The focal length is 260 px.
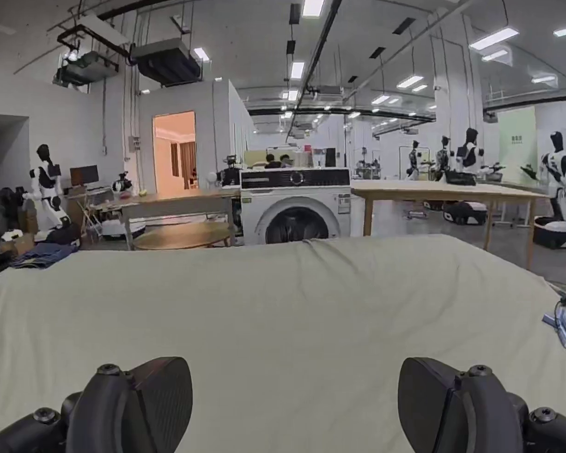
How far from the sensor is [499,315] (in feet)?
1.312

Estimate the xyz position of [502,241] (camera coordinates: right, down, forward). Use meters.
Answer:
(2.837, 0.146, 2.625)

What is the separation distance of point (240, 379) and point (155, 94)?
7.054 metres

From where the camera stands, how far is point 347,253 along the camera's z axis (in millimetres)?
823

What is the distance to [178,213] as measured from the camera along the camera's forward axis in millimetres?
1482

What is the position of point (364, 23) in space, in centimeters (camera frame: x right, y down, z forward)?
(227.4, -595.5, 597.1)

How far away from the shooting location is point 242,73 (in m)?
7.942

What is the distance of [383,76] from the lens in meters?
7.224

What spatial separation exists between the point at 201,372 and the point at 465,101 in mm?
7350

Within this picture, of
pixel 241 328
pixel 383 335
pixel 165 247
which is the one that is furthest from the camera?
pixel 165 247

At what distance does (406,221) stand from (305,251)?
3672 mm

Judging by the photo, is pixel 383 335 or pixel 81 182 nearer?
pixel 383 335

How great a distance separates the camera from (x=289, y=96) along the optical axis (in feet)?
25.736

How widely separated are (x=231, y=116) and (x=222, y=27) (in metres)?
3.027

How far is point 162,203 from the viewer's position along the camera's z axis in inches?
56.79

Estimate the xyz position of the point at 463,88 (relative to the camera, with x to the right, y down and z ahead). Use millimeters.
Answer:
(4408, -3523, 4928)

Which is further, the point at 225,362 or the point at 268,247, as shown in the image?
the point at 268,247

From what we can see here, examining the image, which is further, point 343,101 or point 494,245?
point 343,101

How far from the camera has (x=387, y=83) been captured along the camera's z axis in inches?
290.50

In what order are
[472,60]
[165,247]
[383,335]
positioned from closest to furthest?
1. [383,335]
2. [165,247]
3. [472,60]

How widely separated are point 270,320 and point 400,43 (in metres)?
10.022

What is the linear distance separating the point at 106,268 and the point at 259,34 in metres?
8.579

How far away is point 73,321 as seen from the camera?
442 millimetres
